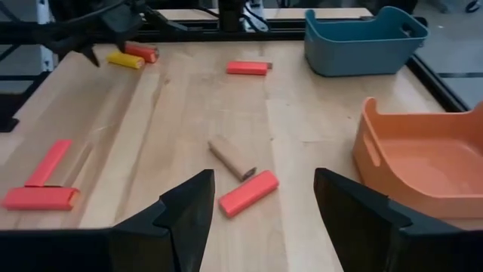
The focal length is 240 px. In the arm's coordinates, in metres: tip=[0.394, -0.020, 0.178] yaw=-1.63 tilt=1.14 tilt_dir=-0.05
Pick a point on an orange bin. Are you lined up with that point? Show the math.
Orange bin: pixel (418, 150)
Where the gripper would land, going straight down: below the image
Gap right in the image ≈ 0.235 m
Gap up in the image ≈ 0.165 m
Image right, in the arm's axes = (cos(yaw), sin(yaw)) = (cos(-1.63), sin(-1.63)) = (-0.059, -0.998)
Image up, in the arm's axes = (-sin(yaw), cos(yaw)) = (0.998, -0.059)
Move = gap right × image right + gap up × image up = 0.235 × (-0.059, -0.998) + 0.165 × (0.998, -0.059) = (0.151, -0.244) m
New position = tip + move = (0.394, -0.020) + (0.151, -0.244) = (0.545, -0.264) m
Distance to move = √(0.151² + (-0.244)²) = 0.287 m
Lined up (within 0.02 m)? 0.287 ≥ 0.02, so no
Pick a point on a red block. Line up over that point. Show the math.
Red block: pixel (235, 201)
Where the gripper would land, going straight down: below the image
Gap right in the image ≈ -0.023 m
Gap up in the image ≈ 0.083 m
Image right, in the arm's axes = (cos(yaw), sin(yaw)) = (cos(-1.63), sin(-1.63)) = (-0.059, -0.998)
Image up, in the arm's axes = (-sin(yaw), cos(yaw)) = (0.998, -0.059)
Move = gap right × image right + gap up × image up = -0.023 × (-0.059, -0.998) + 0.083 × (0.998, -0.059) = (0.084, 0.018) m
New position = tip + move = (0.394, -0.020) + (0.084, 0.018) = (0.478, -0.002) m
Distance to move = √(0.084² + 0.018²) = 0.086 m
Lined up before the move (within 0.02 m)? 0.086 ≥ 0.02, so no
